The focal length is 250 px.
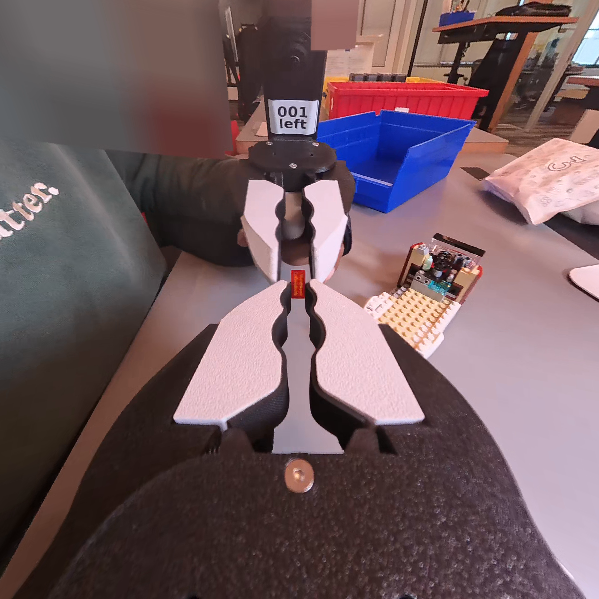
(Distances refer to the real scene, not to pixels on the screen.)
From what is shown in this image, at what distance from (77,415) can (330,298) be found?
0.199 metres

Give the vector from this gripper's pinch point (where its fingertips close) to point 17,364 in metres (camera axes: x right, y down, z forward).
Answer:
(-0.164, 0.046, 0.002)

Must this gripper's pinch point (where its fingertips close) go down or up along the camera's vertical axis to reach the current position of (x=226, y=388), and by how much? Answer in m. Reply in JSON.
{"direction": "down", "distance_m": 0.033}

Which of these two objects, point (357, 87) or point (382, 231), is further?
point (357, 87)

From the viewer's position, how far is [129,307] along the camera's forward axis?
0.232 m

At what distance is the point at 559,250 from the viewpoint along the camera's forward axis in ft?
1.146

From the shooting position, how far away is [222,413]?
0.065 meters

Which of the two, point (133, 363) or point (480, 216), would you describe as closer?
point (133, 363)

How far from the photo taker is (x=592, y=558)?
13.4cm

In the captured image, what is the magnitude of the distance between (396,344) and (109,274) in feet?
0.774

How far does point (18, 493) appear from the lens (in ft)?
0.471

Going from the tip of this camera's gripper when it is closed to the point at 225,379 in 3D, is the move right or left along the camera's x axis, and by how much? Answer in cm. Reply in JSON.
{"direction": "left", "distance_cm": 2.1}

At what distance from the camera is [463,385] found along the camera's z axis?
205 millimetres

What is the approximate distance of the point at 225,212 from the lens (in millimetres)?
309

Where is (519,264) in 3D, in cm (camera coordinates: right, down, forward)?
(28.7, -4.6, 32.7)

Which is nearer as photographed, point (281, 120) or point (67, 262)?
point (67, 262)

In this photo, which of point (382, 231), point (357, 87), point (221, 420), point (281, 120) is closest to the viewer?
point (221, 420)

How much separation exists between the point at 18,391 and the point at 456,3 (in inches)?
182.49

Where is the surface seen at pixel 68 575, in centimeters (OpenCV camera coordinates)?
(-3.5, 4.2, 3.8)

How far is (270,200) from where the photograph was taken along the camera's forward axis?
0.581ft

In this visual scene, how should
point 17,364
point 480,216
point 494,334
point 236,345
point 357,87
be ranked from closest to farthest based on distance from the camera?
point 236,345 → point 17,364 → point 494,334 → point 480,216 → point 357,87

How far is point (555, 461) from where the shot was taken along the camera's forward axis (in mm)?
166

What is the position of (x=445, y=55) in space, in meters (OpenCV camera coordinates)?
(2.507, -4.178, 4.301)

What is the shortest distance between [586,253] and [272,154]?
0.441m

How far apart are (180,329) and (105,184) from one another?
152 millimetres

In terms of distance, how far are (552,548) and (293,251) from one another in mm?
247

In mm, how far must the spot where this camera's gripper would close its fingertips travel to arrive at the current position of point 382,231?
289
